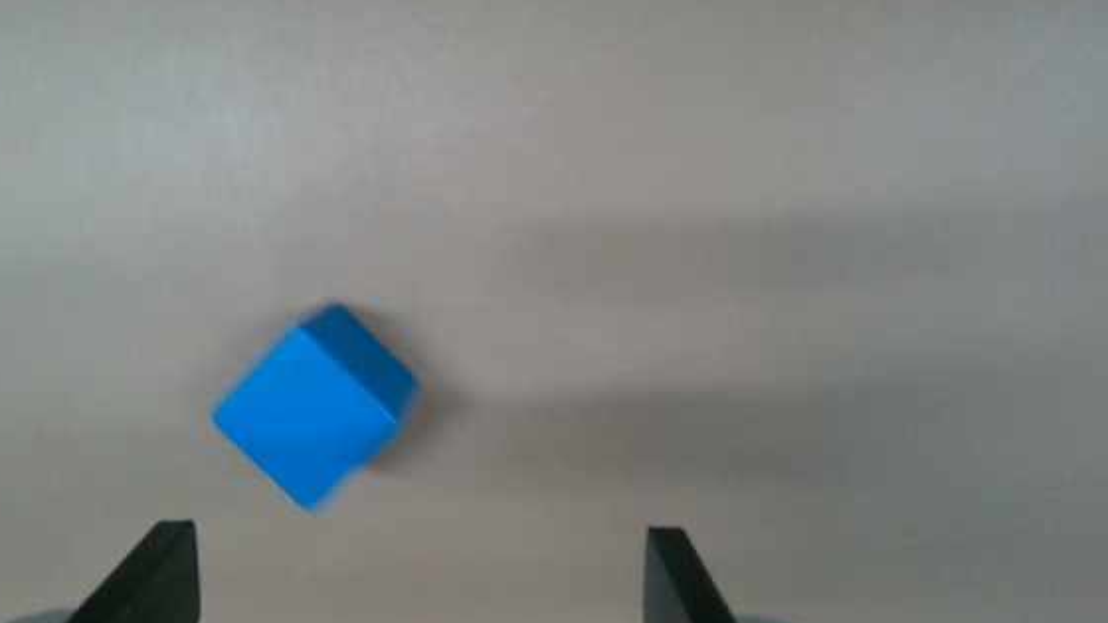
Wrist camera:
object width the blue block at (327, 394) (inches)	2.4
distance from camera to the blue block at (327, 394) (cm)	26.5
